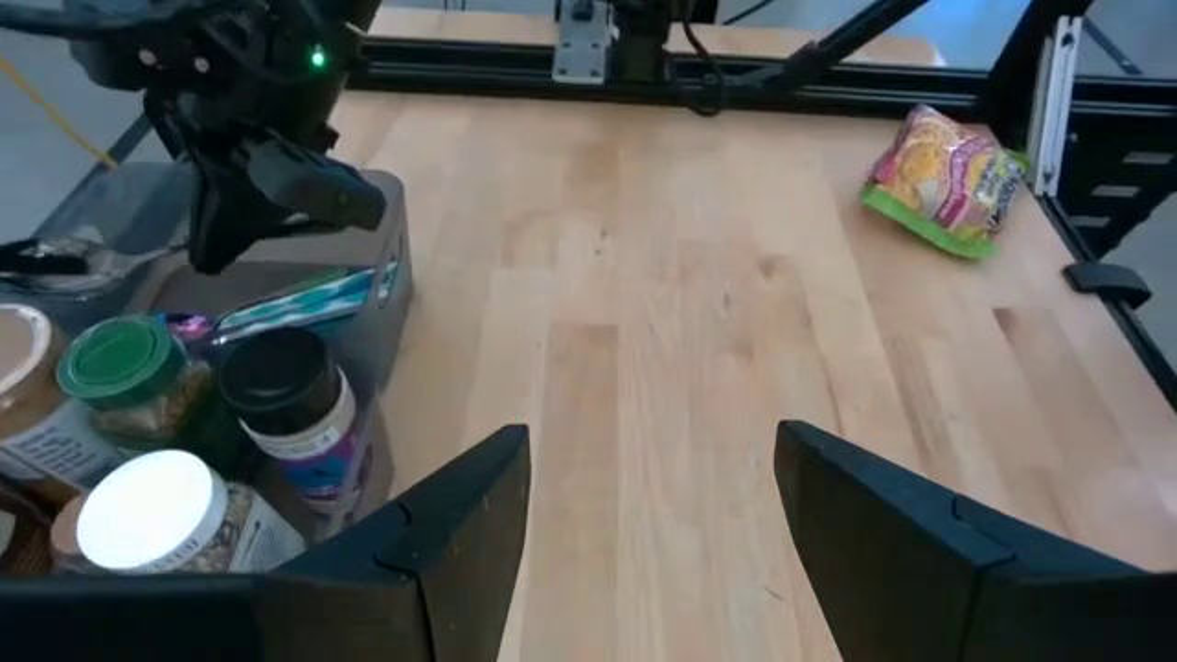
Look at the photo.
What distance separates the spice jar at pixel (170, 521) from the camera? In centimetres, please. About 21.2 centimetres
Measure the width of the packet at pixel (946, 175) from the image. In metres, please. About 0.102 metres
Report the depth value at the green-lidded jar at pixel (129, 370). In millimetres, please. About 251 millimetres
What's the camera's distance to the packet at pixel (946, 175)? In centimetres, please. About 47.3 centimetres
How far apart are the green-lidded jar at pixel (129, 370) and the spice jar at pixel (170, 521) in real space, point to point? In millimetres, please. About 79 millimetres
